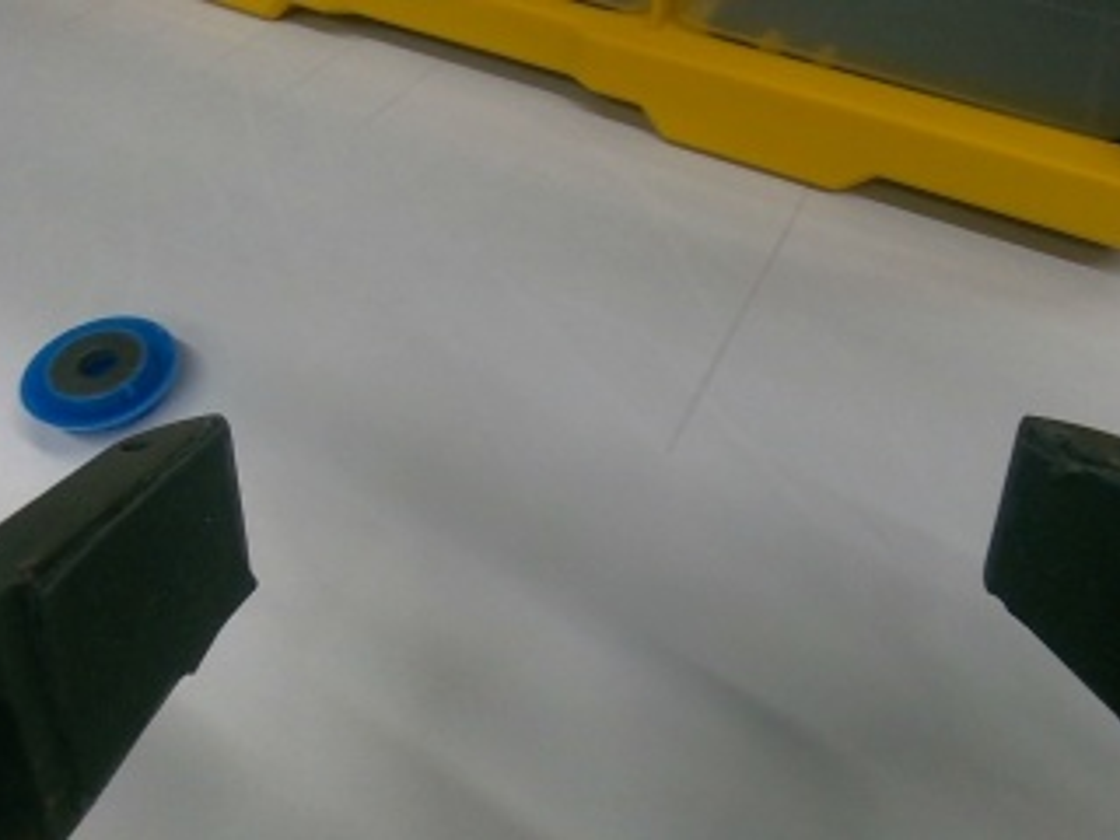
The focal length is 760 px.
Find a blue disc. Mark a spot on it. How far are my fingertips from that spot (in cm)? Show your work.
Where the fingertips would meet: pixel (611, 464), depth: about 11.2 cm
Blue disc: pixel (103, 372), depth: about 15.0 cm
Forward = object depth - fingertip depth = 15.0 - 11.2 = 3.8 cm
Right of the fingertips: about -9.8 cm
Down from the fingertips: about -1.6 cm
Distance = sqrt(forward^2 + right^2 + down^2) = sqrt(3.8^2 + (-9.8)^2 + (-1.6)^2) = 10.6 cm
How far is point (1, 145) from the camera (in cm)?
20.4
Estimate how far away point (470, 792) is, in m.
0.111
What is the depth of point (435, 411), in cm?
15.4
